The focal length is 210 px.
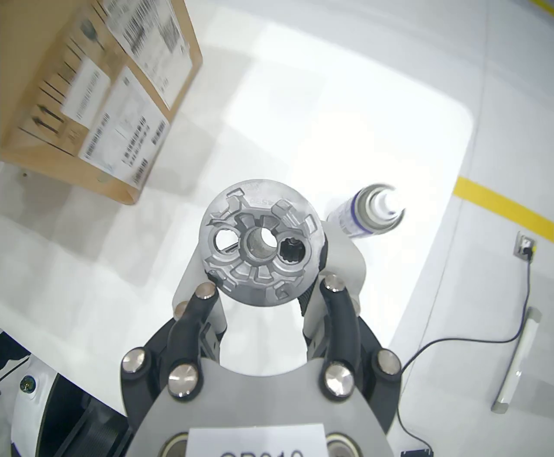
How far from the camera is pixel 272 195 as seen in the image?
87 mm

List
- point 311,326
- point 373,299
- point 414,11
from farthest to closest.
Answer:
point 414,11 → point 373,299 → point 311,326

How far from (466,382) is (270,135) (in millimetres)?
1209

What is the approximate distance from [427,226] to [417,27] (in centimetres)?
138.7

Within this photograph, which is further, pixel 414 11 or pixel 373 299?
pixel 414 11

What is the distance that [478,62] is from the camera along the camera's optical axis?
95.7 cm

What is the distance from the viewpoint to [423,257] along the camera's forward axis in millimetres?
266

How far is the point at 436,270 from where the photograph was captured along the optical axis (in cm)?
83.9

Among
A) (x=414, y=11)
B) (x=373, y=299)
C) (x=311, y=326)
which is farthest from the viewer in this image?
(x=414, y=11)

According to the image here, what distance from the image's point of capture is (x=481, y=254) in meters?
0.85

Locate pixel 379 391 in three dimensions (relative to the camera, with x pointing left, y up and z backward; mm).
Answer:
(-34, -50, -61)

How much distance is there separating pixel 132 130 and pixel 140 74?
0.191ft

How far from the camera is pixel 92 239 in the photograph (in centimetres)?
27.5

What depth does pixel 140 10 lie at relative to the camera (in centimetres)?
16.3

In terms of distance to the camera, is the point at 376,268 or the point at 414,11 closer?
the point at 376,268

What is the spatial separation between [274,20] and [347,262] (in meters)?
0.40

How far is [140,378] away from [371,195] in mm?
178

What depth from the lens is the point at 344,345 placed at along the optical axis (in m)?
0.07

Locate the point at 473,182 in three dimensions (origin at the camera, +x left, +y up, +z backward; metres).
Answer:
(-0.937, 0.201, -0.898)

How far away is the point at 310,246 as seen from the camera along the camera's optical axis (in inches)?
3.46

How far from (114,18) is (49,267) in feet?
1.02

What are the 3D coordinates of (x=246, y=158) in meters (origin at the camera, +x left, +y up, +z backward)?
(0.033, 0.090, -0.282)

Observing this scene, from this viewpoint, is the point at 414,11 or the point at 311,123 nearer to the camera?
the point at 311,123
